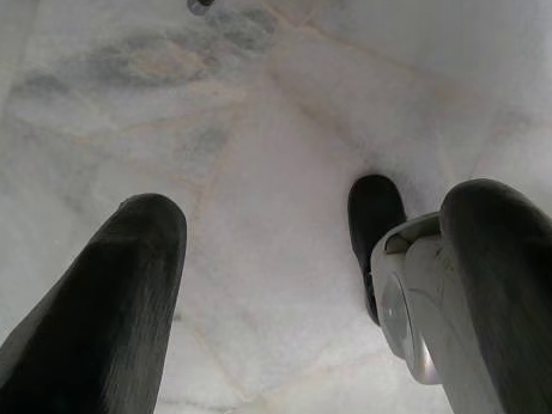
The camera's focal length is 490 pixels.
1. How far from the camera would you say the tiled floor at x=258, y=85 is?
24.4 inches
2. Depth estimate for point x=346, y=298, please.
24.8 inches
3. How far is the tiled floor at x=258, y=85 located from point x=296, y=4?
4.5 inches
